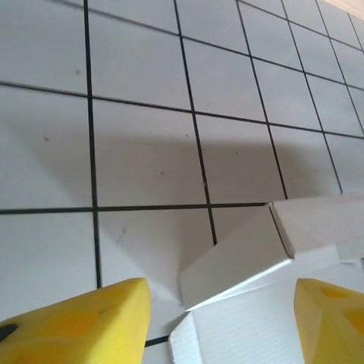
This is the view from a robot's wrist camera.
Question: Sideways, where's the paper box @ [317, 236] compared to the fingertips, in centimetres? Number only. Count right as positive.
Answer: 4.8

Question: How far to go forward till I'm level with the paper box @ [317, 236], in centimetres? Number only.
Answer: 5.2

